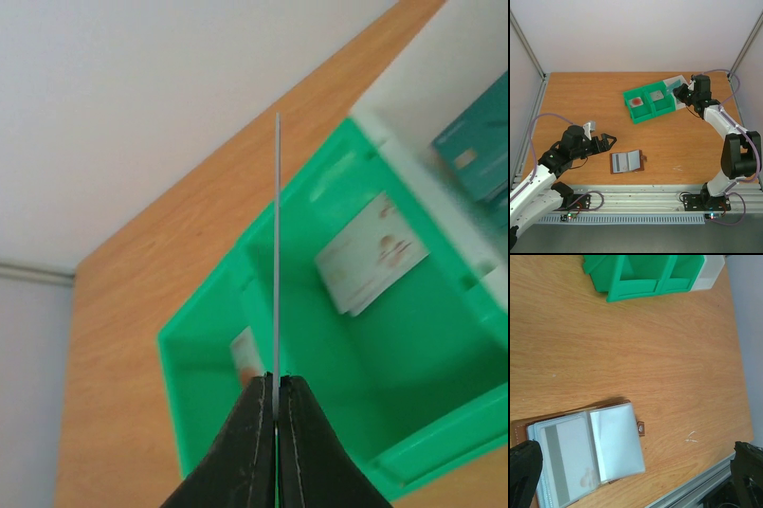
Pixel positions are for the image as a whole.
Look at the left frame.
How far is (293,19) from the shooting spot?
345 mm

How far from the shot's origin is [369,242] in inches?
11.38

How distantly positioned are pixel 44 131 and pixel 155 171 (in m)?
0.14

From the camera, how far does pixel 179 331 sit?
0.35 metres

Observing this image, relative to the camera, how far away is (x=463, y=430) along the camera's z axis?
0.19 m

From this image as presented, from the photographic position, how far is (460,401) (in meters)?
0.23

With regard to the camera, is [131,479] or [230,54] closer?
[230,54]

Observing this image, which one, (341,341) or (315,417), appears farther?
(341,341)

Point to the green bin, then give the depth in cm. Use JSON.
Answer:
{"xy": [202, 349], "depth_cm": 36.5}

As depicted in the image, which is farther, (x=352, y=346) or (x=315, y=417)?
(x=352, y=346)

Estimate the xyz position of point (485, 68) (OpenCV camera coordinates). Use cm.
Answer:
(13.2, -10.6, 22.9)

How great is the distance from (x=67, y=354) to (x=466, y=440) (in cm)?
71.8

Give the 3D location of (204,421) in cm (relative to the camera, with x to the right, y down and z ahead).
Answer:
(-3.9, 13.0, 32.5)

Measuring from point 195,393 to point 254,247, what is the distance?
135 mm

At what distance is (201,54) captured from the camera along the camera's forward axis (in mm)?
372

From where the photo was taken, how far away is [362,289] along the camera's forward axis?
11.34 inches

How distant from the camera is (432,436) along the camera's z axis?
0.20 meters

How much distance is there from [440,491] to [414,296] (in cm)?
11.5
